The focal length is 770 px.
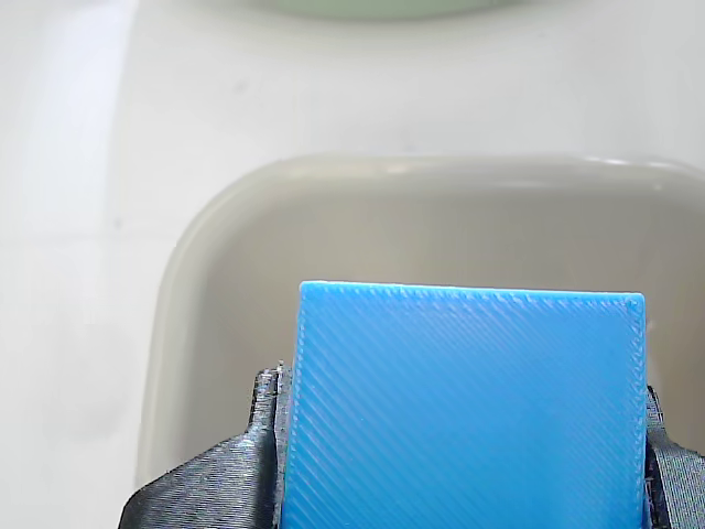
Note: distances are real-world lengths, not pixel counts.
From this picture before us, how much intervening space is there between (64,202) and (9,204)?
2.9 centimetres

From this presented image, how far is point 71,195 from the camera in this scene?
0.275 metres

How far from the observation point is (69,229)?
270 millimetres

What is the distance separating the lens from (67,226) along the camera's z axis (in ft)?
0.886

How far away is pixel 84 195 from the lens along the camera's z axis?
27.4cm

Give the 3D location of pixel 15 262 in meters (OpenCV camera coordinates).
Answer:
(-0.140, -0.002, 0.267)

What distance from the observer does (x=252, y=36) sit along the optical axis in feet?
0.964

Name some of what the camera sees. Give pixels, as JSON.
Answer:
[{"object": "cube", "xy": [463, 409]}, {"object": "pale tabletop", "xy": [89, 165]}]

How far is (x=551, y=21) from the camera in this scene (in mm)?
284

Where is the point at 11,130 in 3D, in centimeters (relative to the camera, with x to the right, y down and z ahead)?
(-15.8, -6.0, 29.1)

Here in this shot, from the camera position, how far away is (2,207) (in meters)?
0.277

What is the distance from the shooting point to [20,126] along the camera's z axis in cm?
29.1
